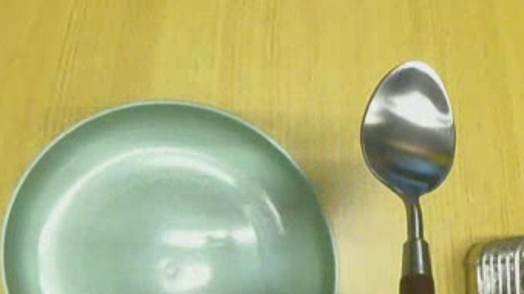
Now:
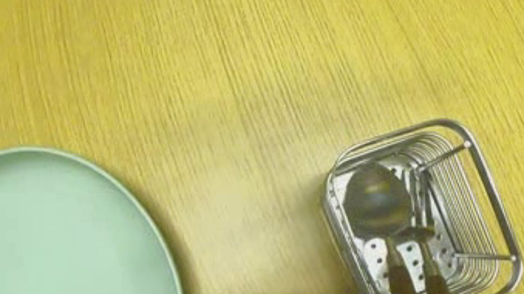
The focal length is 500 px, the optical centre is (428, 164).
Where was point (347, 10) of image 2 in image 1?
out of view
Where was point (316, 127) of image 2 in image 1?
[477, 196]
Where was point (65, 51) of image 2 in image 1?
[268, 35]
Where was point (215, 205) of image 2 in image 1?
[372, 236]
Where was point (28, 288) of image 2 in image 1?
[139, 251]
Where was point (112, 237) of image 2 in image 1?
[265, 234]
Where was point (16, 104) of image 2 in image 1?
[196, 62]
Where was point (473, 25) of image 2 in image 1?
out of view
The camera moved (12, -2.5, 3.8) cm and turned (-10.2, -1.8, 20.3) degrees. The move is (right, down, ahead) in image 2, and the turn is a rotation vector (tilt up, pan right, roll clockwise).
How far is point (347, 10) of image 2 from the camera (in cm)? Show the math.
In image 1: out of view, so can't triangulate
Depth by eye: about 36.1 cm
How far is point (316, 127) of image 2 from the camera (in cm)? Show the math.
In image 1: (477, 196)
Lens distortion: too large to triangulate
Depth by eye: about 33.1 cm
